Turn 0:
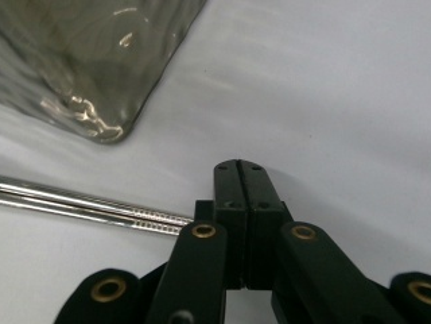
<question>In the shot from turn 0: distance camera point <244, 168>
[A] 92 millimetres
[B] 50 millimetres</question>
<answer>[A]</answer>
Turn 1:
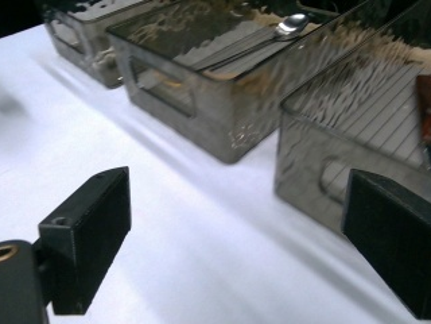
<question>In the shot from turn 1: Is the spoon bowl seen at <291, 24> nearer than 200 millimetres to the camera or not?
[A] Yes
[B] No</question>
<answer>[B]</answer>
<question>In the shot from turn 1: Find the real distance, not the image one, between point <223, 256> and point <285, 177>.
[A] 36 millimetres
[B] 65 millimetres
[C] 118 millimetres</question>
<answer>[B]</answer>
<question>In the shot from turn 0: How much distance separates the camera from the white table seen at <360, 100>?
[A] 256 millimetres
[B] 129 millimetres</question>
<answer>[B]</answer>
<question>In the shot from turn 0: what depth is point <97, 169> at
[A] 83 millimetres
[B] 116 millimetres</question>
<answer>[B]</answer>
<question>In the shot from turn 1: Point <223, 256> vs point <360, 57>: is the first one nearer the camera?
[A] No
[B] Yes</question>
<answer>[B]</answer>
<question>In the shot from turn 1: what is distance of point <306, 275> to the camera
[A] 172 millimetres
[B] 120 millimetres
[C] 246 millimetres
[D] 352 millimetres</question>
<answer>[A]</answer>
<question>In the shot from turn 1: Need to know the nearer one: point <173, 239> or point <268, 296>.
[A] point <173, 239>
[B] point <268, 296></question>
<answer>[B]</answer>
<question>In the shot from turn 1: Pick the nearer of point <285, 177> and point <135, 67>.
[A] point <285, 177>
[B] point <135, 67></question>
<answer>[A]</answer>
